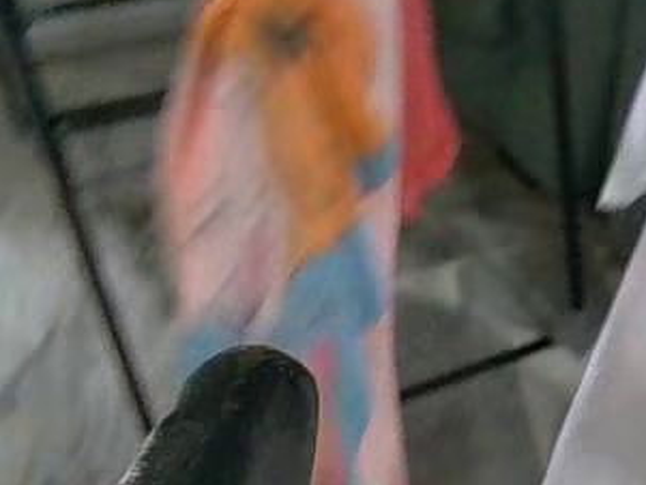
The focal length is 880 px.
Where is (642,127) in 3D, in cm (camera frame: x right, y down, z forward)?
(26.2, -9.5, 70.3)

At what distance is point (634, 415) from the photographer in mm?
767

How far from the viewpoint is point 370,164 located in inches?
15.20

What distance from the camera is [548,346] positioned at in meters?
1.133

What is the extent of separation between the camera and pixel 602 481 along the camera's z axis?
84.1 centimetres

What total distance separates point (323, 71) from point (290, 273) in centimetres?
8.4

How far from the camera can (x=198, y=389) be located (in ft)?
0.295

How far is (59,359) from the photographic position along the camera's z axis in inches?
45.08

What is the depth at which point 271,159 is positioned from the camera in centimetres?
37.0

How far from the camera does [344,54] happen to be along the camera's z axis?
0.371 meters

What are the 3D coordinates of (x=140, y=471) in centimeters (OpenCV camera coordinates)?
(-1.5, 1.9, 7.5)

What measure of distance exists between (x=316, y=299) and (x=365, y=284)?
0.028 metres

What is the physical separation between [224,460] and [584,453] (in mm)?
825

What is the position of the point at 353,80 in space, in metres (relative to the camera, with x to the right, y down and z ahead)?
(0.014, -0.066, 0.374)

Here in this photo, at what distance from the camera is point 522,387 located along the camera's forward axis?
1.078m

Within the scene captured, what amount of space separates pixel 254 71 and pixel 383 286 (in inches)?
4.58
